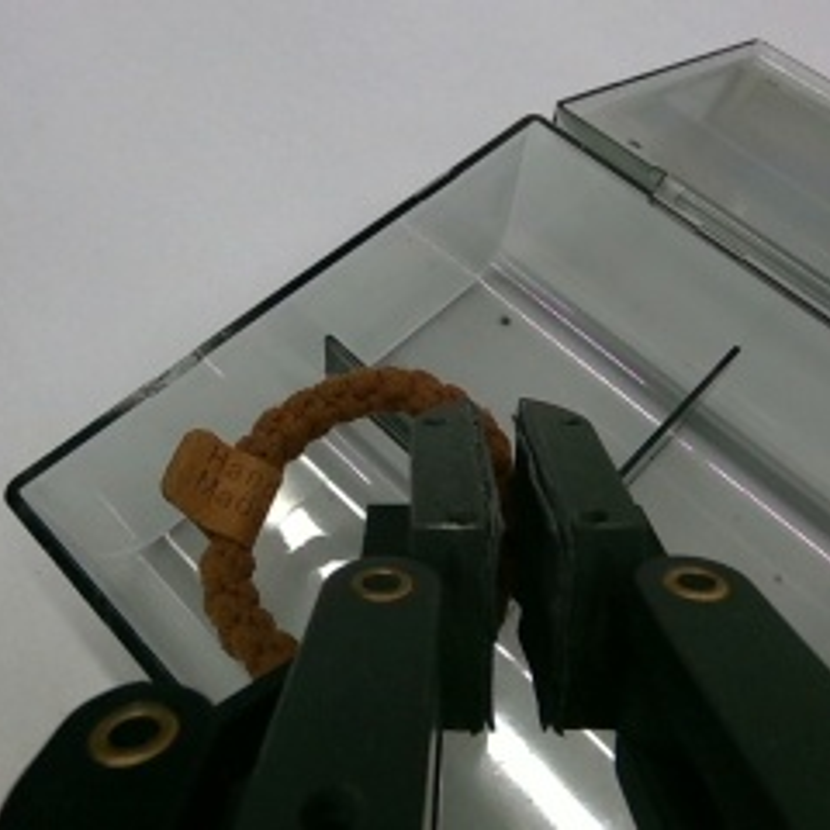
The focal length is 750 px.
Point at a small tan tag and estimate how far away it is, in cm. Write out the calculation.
Pixel: (219, 485)
Endpoints: (170, 462), (264, 512)
Apparent span = √((264 - 170)² + (512 - 462)²) = 106 px
Physical span ≈ 1.4 cm
Depth = focal length × physical span / apparent span = 750 × 1.4 / 106 = 9.9 cm
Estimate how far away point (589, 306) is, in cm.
18.0
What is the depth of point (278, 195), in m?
0.199
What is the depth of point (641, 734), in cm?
7.2
